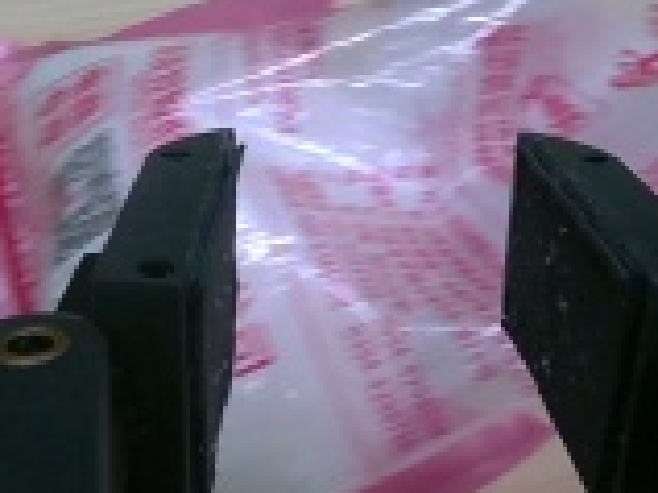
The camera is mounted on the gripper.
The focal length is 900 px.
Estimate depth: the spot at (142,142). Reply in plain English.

Estimated at 16.5cm.

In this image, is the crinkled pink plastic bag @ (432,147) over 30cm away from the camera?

no

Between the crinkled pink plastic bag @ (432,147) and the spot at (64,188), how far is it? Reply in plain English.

Roughly 7.0cm in a straight line.

